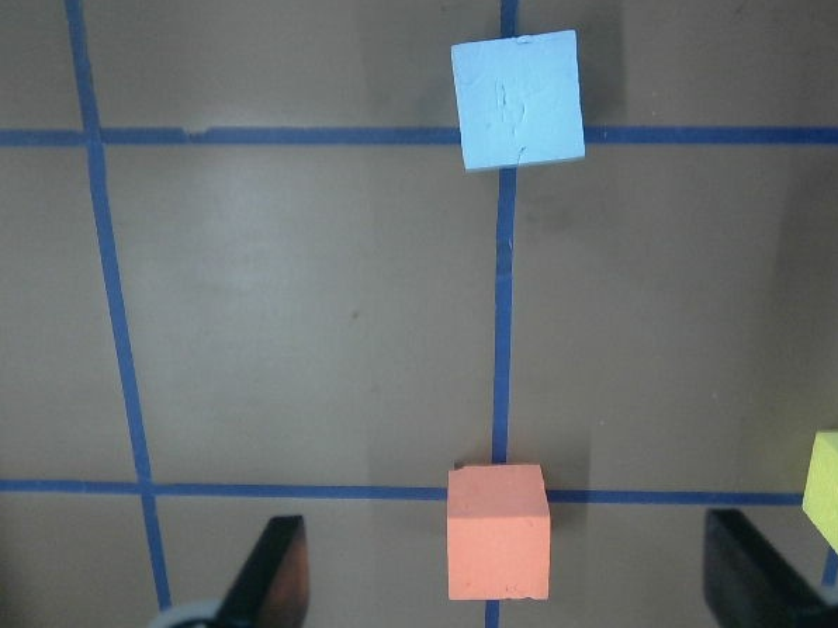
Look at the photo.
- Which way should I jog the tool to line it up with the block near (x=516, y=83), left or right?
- To reach the block near (x=516, y=83), the hand has to go right.
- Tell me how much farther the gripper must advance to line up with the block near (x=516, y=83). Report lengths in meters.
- Counting only the direction the gripper points, the block near (x=516, y=83) is ahead of the jaw tips by 0.169 m.
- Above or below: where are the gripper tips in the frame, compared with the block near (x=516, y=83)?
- The gripper tips appear below the block near (x=516, y=83) in the frame.
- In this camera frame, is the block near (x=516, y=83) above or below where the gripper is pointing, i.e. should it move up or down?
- For the fingers to point right at the block near (x=516, y=83), the wrist-cam view says move up.
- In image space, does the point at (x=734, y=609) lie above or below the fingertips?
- The point at (x=734, y=609) appears below the fingertips in the photo.
